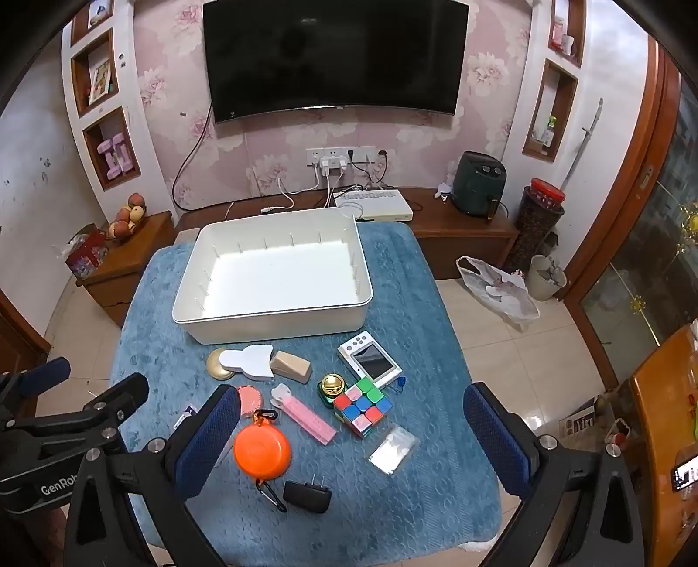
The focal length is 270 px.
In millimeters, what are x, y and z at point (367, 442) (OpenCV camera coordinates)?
(20, 185, 338)

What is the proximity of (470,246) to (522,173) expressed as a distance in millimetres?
615

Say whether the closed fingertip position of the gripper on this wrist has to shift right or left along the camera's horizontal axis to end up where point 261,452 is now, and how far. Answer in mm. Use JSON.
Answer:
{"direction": "left", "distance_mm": 117}

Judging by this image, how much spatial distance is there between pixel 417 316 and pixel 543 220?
3.831 ft

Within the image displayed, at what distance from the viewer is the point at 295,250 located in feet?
1.832

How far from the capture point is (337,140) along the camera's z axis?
1090 millimetres

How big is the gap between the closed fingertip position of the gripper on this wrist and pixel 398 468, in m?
0.266

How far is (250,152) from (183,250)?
30.21 inches

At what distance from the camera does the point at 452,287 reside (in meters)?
1.416

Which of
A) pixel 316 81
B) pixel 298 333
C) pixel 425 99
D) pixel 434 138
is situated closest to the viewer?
pixel 298 333

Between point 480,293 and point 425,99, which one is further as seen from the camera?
point 480,293

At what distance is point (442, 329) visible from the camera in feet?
1.479

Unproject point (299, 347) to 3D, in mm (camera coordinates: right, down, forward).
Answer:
(-86, 64, 425)

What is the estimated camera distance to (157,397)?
0.351m

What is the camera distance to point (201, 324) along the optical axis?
361mm

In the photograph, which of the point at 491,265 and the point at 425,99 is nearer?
the point at 425,99

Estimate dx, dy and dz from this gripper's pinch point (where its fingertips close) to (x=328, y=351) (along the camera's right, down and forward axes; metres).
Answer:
(-0.040, 0.032, 0.293)

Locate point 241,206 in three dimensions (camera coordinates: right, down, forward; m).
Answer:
(-0.568, -0.515, 1.211)

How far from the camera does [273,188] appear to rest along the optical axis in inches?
48.87

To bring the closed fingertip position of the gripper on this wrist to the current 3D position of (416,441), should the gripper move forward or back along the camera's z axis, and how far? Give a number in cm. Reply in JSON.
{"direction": "forward", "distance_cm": 20.6}

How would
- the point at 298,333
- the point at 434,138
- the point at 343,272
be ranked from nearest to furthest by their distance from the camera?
the point at 298,333
the point at 343,272
the point at 434,138

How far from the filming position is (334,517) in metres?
0.272

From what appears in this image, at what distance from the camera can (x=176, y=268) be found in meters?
0.530

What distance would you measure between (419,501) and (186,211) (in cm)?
158.3

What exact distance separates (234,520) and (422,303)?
472mm

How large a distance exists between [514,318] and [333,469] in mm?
1281

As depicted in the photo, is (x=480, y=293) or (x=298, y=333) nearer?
(x=298, y=333)
